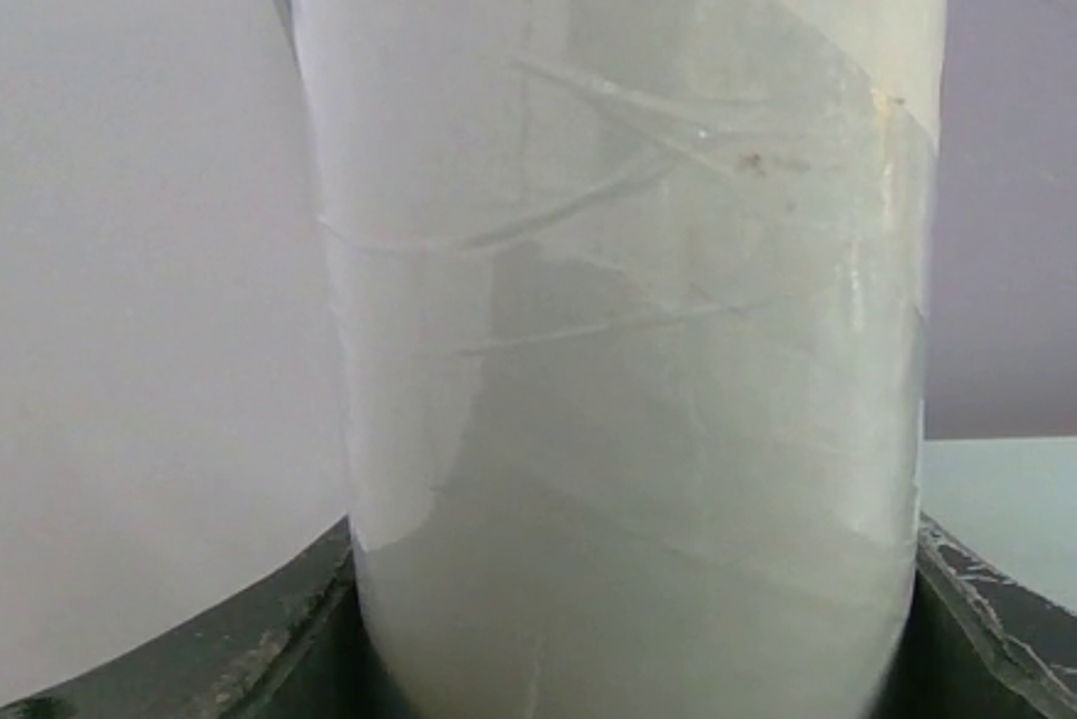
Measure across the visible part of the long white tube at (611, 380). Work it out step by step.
Actual size ≈ 5.0 cm
Opposite edges: (347, 380), (918, 380)
Size in pixels = 918 - 347 = 571 px
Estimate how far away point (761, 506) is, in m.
0.086
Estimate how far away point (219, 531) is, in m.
0.824
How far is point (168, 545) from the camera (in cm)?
78.4
